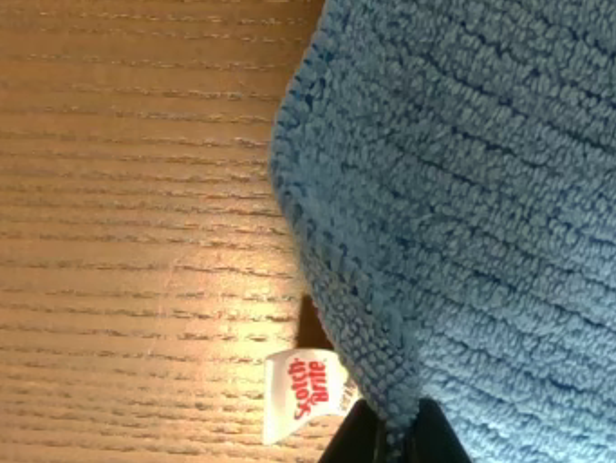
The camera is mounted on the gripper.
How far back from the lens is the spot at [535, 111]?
About 3.8 inches from the camera.

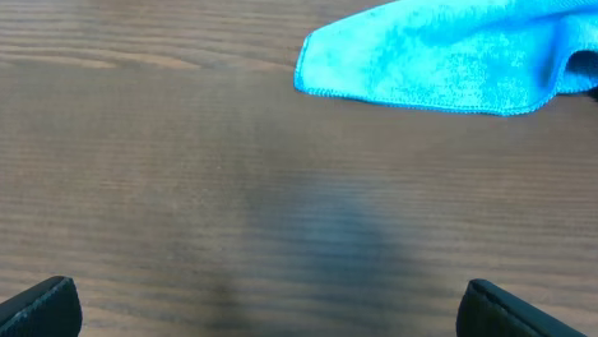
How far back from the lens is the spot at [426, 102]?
About 11.4 inches from the camera.

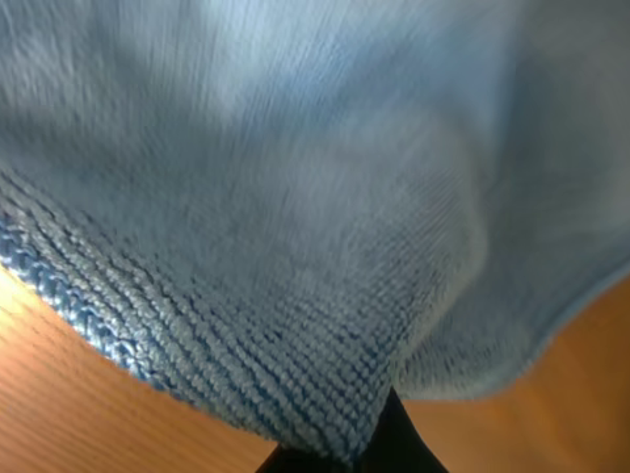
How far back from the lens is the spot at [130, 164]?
About 5.4 inches from the camera.

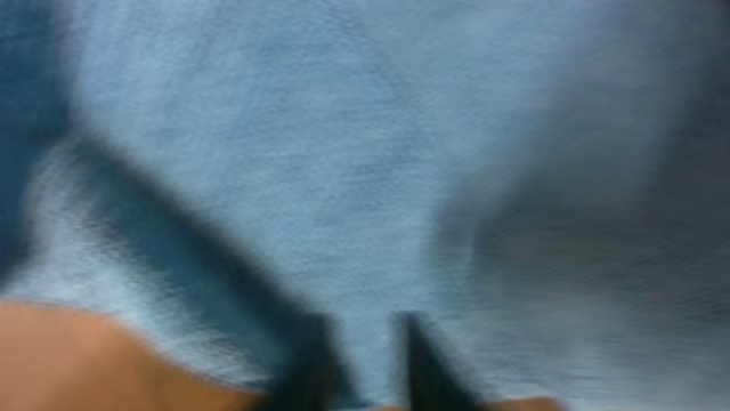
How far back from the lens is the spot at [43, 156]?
About 5.6 inches from the camera.

